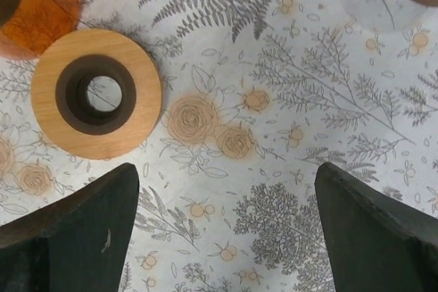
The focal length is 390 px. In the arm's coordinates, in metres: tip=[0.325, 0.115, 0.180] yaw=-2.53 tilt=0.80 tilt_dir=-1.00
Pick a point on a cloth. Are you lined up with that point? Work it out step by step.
Cloth: pixel (226, 171)
Where the gripper would land, going straight down: (221, 128)
Error right in the picture ≈ 0.004 m
Error up in the picture ≈ -0.037 m
Picture right, in the arm's axes = (cos(yaw), sin(yaw)) = (cos(-2.53), sin(-2.53)) = (-0.819, -0.574)
Picture up, in the arm's axes = (-sin(yaw), cos(yaw)) = (0.574, -0.819)
Move = error right · picture right + error up · picture up = 0.004 · (-0.819, -0.574) + (-0.037) · (0.574, -0.819) = (-0.025, 0.028) m
Goal = tip + move = (0.325, 0.115) + (-0.025, 0.028) = (0.300, 0.143) m
Distance to move = √((-0.025)² + 0.028²) = 0.038 m
Lined up (within 0.02 m)? 0.038 ≥ 0.02, so no
